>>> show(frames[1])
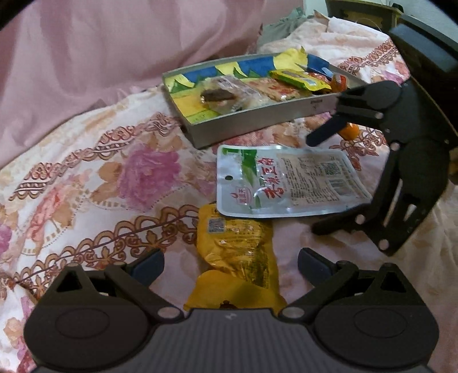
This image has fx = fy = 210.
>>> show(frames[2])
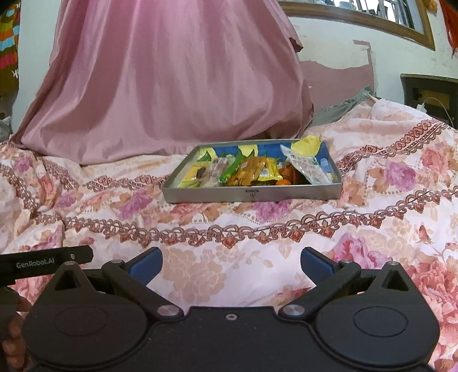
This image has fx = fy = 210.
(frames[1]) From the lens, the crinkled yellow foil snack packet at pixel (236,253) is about 14.6 cm away.
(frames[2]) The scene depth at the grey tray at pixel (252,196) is 38.5 cm.
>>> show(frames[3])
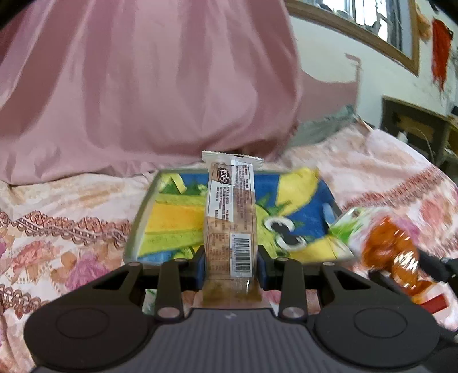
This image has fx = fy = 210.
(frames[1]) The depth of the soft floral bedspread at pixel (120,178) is 21.0 cm.
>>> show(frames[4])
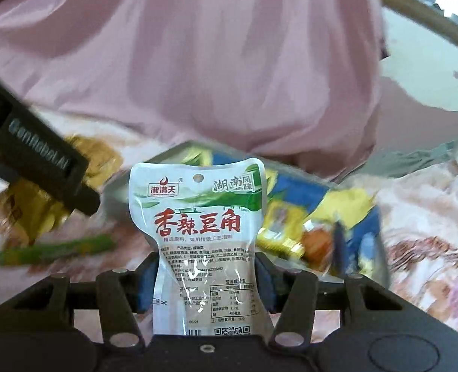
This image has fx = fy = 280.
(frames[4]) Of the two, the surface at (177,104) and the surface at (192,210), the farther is the surface at (177,104).
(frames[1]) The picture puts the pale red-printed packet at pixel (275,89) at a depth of 30.0 cm.
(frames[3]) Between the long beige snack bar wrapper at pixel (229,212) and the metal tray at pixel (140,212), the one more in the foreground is the long beige snack bar wrapper.
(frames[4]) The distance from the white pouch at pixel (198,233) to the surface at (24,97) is 65.6 cm.
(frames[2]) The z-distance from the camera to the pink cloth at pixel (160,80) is 65.5 cm.
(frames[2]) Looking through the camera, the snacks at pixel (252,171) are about 41.0 cm away.
